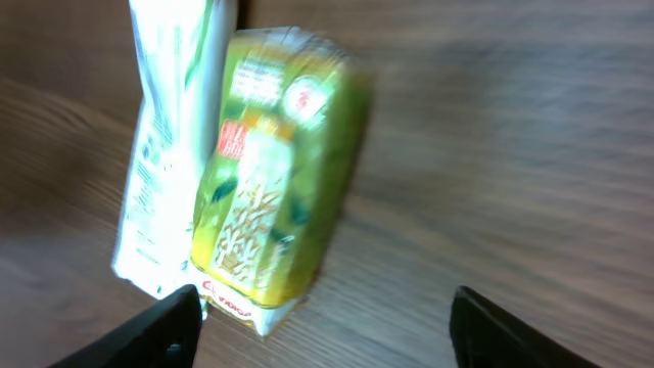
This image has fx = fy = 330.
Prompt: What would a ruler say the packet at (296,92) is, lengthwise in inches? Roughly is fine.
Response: 6

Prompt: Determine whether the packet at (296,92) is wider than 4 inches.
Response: No

